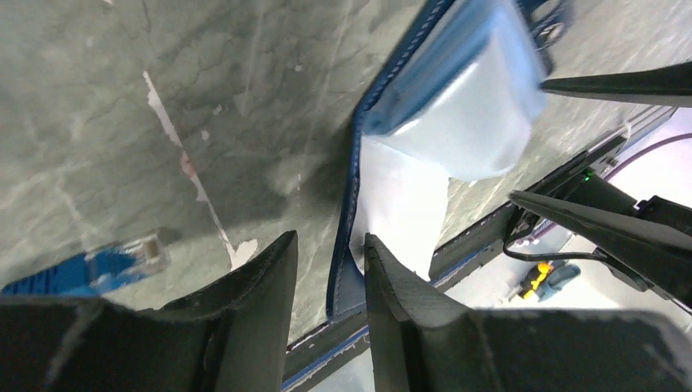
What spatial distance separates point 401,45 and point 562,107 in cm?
19.5

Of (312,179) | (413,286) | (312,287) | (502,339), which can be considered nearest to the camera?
(502,339)

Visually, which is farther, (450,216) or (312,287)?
(450,216)

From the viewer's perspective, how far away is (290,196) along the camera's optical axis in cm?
15.2

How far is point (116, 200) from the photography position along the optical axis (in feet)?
0.349

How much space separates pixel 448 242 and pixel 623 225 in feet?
0.576

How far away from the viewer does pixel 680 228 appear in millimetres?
323

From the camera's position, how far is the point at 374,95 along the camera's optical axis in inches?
5.48

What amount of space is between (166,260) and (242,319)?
75 millimetres

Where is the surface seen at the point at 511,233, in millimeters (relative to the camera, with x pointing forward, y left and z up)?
(391, -185, -40)

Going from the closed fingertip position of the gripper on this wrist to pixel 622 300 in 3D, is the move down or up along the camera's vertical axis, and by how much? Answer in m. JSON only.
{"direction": "down", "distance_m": 0.264}

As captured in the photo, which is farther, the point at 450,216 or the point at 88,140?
the point at 450,216

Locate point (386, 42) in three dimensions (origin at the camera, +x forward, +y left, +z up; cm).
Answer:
(12.7, -1.5, 5.6)

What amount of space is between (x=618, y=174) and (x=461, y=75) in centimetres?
66.1

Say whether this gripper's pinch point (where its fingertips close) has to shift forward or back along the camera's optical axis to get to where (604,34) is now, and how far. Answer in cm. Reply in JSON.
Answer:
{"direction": "forward", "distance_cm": 7.6}

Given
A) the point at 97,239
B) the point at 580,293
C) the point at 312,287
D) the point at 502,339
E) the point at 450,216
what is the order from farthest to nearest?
the point at 580,293
the point at 450,216
the point at 312,287
the point at 97,239
the point at 502,339

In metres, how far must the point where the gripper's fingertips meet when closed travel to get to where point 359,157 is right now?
0.037

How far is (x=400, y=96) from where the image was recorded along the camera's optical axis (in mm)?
138

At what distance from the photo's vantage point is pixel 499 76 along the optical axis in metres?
0.139

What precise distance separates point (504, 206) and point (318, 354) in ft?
0.734

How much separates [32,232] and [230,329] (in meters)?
0.077

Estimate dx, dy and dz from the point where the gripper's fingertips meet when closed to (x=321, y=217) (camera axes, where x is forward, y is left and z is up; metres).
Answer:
(0.026, 0.005, 0.008)

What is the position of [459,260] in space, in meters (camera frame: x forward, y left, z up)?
(0.369, -0.120, -0.065)

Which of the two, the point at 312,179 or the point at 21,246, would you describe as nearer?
the point at 21,246

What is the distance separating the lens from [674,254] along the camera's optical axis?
5.01 inches

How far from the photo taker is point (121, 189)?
10.5cm

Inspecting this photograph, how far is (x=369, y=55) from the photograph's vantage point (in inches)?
5.00
